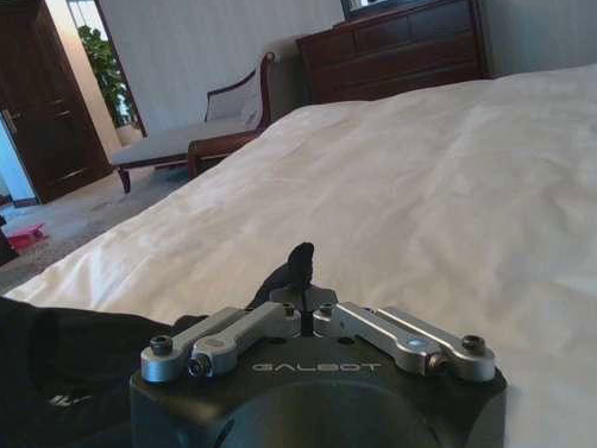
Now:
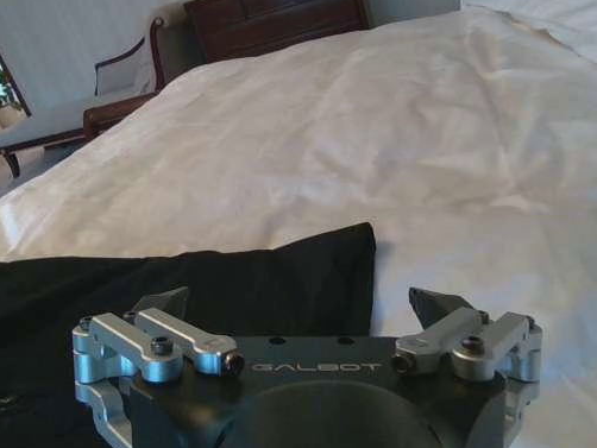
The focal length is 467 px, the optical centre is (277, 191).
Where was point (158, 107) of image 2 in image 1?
[257, 153]
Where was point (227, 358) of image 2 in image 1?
moved
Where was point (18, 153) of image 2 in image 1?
[131, 171]
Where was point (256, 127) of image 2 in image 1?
[356, 196]
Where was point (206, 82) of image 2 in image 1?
[309, 128]
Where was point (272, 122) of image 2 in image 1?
[375, 193]
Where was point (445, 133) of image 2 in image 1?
[594, 244]
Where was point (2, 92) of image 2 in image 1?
[125, 112]
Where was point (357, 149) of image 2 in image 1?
[475, 247]
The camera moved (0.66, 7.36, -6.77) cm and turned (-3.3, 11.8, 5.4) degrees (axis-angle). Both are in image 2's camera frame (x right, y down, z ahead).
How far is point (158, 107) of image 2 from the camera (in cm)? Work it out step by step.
In image 1: (257, 153)
Lens distortion: small
Without the rotation = (257, 153) rotated by (3.3, -11.8, -5.4) degrees = (153, 131)
Shift in y = 131 - 107 = 24 px
Pixels from centre = 131 - 191 = -60 px
Depth = (focal length * move down - pixels from centre * move ahead) / shift = (467 * 7.36 - (-60) * (-6.77)) / 24 = (3437.12 - 406.2) / 24 = 3030.92 / 24 = 126.3 cm
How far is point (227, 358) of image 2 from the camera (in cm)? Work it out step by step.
In image 1: it moved, so can't triangulate
Depth ~ 12.3 cm
